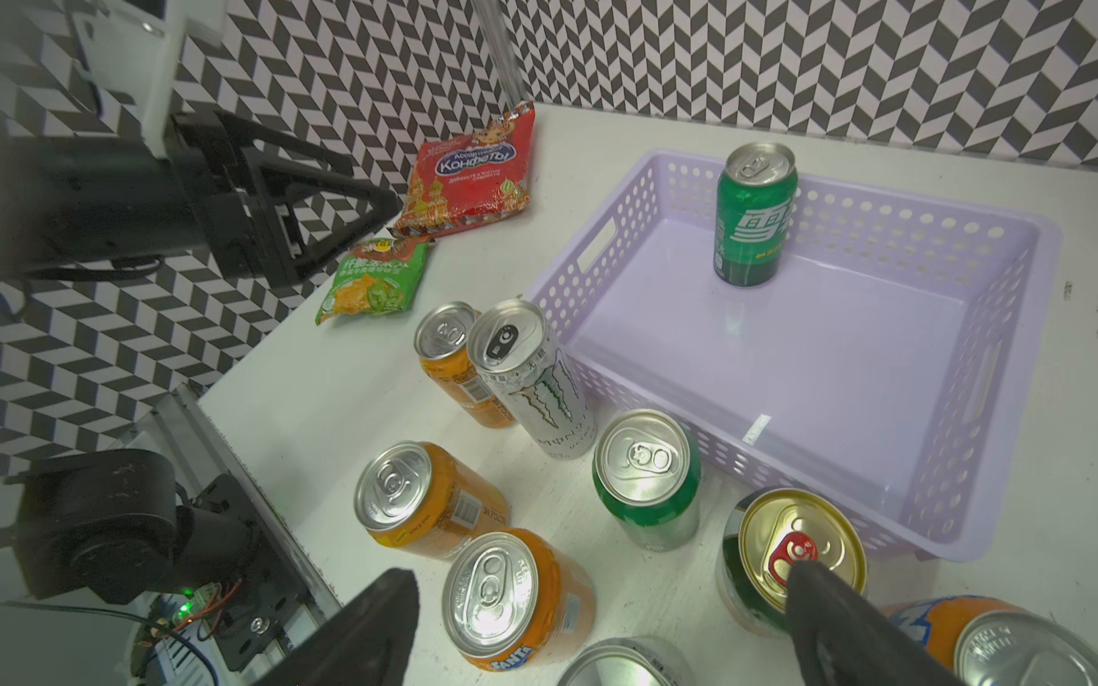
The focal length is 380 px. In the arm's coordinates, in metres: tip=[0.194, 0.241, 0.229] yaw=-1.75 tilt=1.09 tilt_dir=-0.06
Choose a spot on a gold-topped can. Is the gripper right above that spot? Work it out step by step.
Gold-topped can: pixel (783, 527)
Where the gripper would land: (648, 623)
Gap right in the image ≈ 0.076 m
Gap up in the image ≈ 0.032 m
Image right, in the arm's axes = (cos(yaw), sin(yaw)) = (cos(-1.75), sin(-1.75)) = (-0.178, -0.984)
Image up, in the arm's axes = (-sin(yaw), cos(yaw)) = (0.984, -0.178)
Move = gap right · image right + gap up · image up = 0.076 · (-0.178, -0.984) + 0.032 · (0.984, -0.178) = (0.018, -0.080) m
Target = tip + move = (0.194, 0.241) + (0.018, -0.080) = (0.212, 0.161) m
Length of the move = √(0.018² + (-0.080)²) = 0.082 m
Lined up (within 0.02 m)? 0.082 ≥ 0.02, so no
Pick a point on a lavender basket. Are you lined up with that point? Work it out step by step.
Lavender basket: pixel (844, 379)
Where the gripper would land: (648, 623)
Gap right in the image ≈ 0.181 m
Gap up in the image ≈ 0.165 m
Image right, in the arm's axes = (cos(yaw), sin(yaw)) = (cos(-1.75), sin(-1.75)) = (-0.178, -0.984)
Image up, in the arm's axes = (-sin(yaw), cos(yaw)) = (0.984, -0.178)
Move = gap right · image right + gap up · image up = 0.181 · (-0.178, -0.984) + 0.165 · (0.984, -0.178) = (0.130, -0.207) m
Target = tip + move = (0.194, 0.241) + (0.130, -0.207) = (0.324, 0.034) m
Length of the move = √(0.130² + (-0.207)²) = 0.244 m
Lined up (within 0.02 m)? 0.244 ≥ 0.02, so no
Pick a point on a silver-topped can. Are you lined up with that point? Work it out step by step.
Silver-topped can: pixel (516, 353)
Where the gripper would land: (648, 623)
Gap right in the image ≈ -0.058 m
Gap up in the image ≈ 0.123 m
Image right, in the arm's axes = (cos(yaw), sin(yaw)) = (cos(-1.75), sin(-1.75)) = (-0.178, -0.984)
Image up, in the arm's axes = (-sin(yaw), cos(yaw)) = (0.984, -0.178)
Move = gap right · image right + gap up · image up = -0.058 · (-0.178, -0.984) + 0.123 · (0.984, -0.178) = (0.131, 0.035) m
Target = tip + move = (0.194, 0.241) + (0.131, 0.035) = (0.325, 0.276) m
Length of the move = √(0.131² + 0.035²) = 0.136 m
Lined up (within 0.02 m)? 0.136 ≥ 0.02, so no
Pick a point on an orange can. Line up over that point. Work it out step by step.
Orange can: pixel (425, 503)
Where the gripper would land: (648, 623)
Gap right in the image ≈ -0.121 m
Gap up in the image ≈ 0.051 m
Image right, in the arm's axes = (cos(yaw), sin(yaw)) = (cos(-1.75), sin(-1.75)) = (-0.178, -0.984)
Image up, in the arm's axes = (-sin(yaw), cos(yaw)) = (0.984, -0.178)
Move = gap right · image right + gap up · image up = -0.121 · (-0.178, -0.984) + 0.051 · (0.984, -0.178) = (0.072, 0.110) m
Target = tip + move = (0.194, 0.241) + (0.072, 0.110) = (0.266, 0.351) m
Length of the move = √(0.072² + 0.110²) = 0.131 m
Lined up before the move (within 0.02 m)? 0.131 ≥ 0.02, so no
